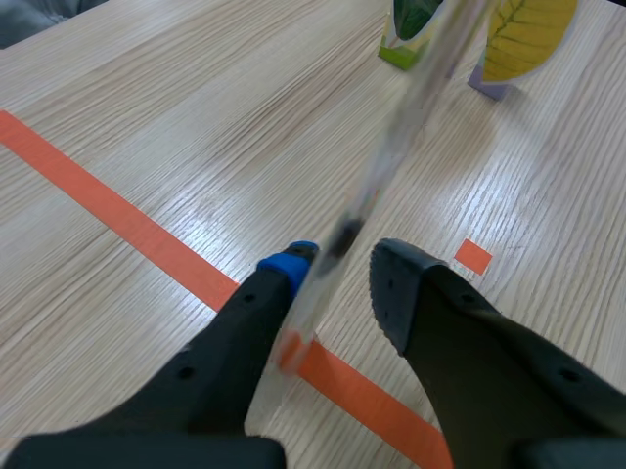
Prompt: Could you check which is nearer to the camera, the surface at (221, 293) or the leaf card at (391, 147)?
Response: The surface at (221, 293)

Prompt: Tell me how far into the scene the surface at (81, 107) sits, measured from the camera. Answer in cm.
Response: About 28.5 cm

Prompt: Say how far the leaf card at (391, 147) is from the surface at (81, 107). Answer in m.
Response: About 0.234 m

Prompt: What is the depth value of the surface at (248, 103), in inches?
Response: About 11.9 in

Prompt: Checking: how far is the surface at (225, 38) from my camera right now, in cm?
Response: About 33.9 cm

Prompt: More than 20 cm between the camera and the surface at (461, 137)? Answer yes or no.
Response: Yes

